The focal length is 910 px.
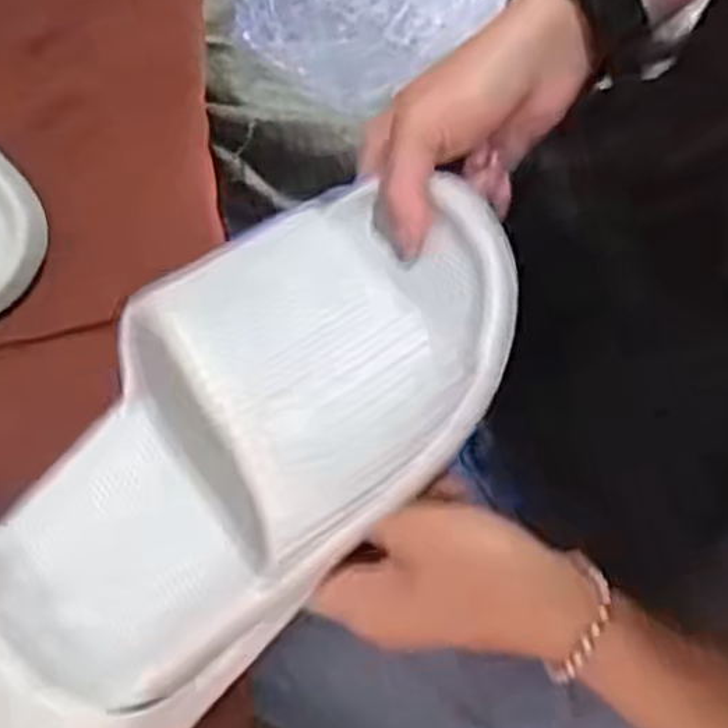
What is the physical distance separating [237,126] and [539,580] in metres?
0.53

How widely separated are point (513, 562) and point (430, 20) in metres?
0.68

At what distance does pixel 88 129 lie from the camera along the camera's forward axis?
513 mm

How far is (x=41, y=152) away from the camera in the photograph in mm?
504

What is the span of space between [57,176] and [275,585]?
28.6 cm

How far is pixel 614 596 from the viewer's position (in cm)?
37.2

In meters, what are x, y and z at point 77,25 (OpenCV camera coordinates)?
(-0.173, -0.204, 0.513)

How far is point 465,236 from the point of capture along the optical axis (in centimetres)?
38.0

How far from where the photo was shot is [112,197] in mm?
521

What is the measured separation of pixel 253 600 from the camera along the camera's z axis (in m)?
0.35

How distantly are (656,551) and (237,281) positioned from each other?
7.62 inches

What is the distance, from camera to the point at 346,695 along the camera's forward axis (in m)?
0.50

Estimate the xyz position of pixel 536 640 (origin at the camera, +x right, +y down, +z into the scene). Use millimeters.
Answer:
(62, 105, 379)

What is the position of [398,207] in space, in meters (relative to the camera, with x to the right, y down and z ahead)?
(0.012, -0.069, 0.397)

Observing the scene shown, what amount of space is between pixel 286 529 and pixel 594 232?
168mm

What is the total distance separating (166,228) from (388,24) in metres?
0.47

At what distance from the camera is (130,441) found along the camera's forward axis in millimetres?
366

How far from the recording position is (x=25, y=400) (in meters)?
0.45
